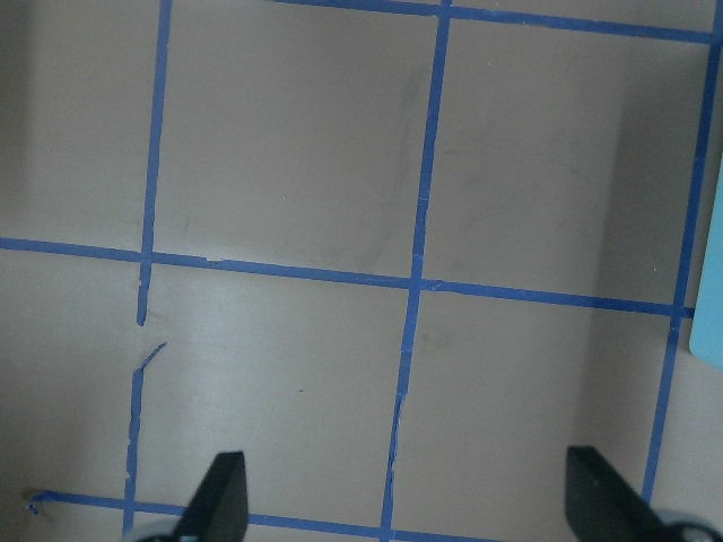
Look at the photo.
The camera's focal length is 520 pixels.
distance camera to the spot at pixel (0, 282): 48.3 centimetres
depth at the spot at pixel (443, 316): 48.0 centimetres
range to the spot at pixel (260, 285): 48.0 centimetres
viewer distance to the spot at pixel (102, 43): 46.1 centimetres
the spot at pixel (581, 50) distance from viewpoint: 45.6 centimetres
